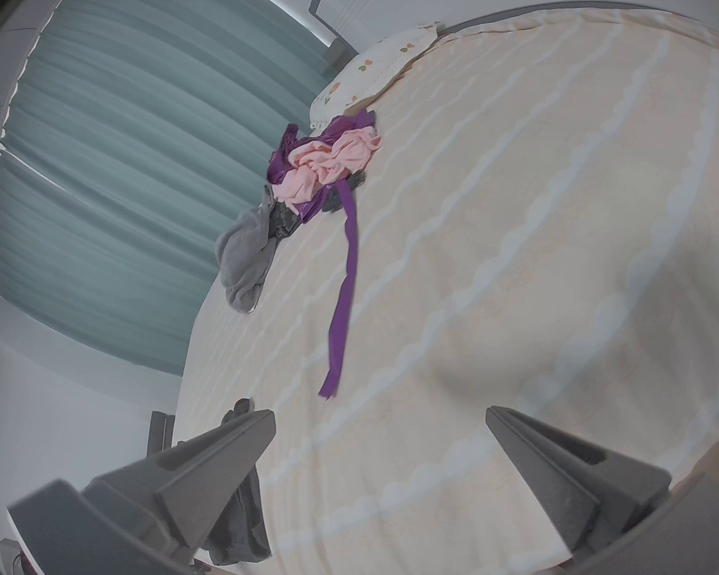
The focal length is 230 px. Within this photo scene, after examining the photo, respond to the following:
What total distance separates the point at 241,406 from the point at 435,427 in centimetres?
30.7

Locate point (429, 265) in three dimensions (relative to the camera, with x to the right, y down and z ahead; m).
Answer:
(0.056, -0.018, 0.180)

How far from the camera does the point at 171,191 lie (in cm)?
124.7

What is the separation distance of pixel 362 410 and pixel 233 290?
39.5 cm

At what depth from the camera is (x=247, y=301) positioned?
18.03 inches

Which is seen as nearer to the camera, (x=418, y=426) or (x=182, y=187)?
(x=418, y=426)

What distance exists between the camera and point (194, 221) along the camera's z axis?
55.93 inches

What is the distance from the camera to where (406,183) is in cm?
25.2

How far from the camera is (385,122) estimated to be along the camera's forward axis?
39.5 cm

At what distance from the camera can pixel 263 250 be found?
515 millimetres

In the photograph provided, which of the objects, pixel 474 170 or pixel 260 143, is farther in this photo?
pixel 260 143

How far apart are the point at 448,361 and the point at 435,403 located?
1.09 inches

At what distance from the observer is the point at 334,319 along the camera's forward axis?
0.768 ft

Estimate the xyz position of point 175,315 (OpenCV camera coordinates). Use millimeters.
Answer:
(-1659, 228, 1774)

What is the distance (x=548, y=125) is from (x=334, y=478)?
35.3cm

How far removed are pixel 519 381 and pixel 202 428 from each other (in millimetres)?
707

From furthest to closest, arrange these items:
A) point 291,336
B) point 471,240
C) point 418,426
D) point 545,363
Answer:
1. point 291,336
2. point 471,240
3. point 418,426
4. point 545,363

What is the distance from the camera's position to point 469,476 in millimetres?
95

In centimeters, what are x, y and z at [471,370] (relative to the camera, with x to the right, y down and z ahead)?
(6.6, 4.9, 12.3)

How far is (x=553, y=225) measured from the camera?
0.383ft

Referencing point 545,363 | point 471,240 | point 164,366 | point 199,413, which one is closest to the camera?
point 545,363

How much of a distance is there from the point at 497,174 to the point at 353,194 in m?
0.220
